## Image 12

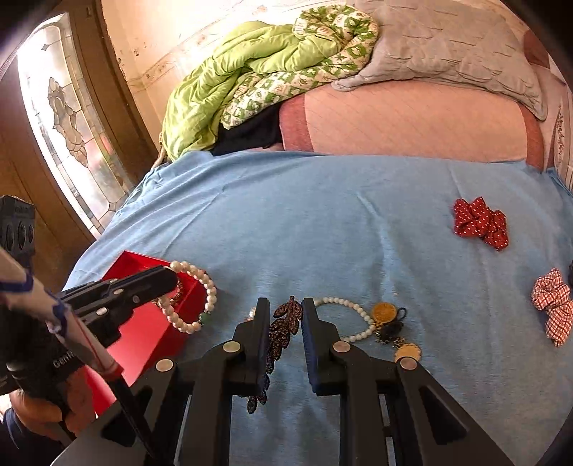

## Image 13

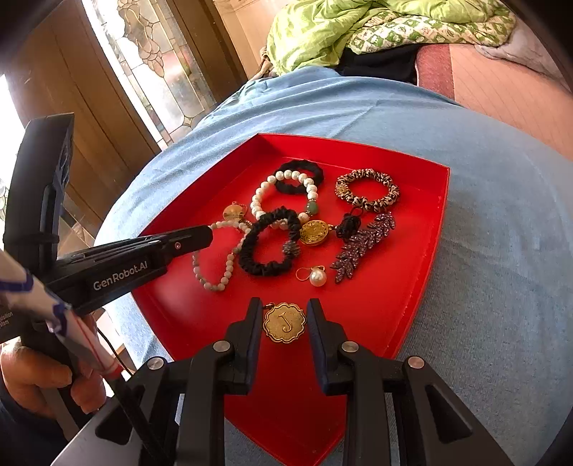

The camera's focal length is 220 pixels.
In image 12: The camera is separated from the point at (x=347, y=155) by 47.6 cm.
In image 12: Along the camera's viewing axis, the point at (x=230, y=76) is 53.5 cm out.
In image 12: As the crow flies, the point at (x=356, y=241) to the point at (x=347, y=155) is 29.8 cm.
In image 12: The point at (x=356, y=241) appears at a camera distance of 27.4 cm.
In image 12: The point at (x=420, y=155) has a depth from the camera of 41.9 cm.
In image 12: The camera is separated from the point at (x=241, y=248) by 32.0 cm.
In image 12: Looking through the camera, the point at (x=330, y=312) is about 21.3 cm away.
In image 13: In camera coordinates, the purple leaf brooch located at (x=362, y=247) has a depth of 15.0 cm.
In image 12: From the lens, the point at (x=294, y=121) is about 52.3 cm away.
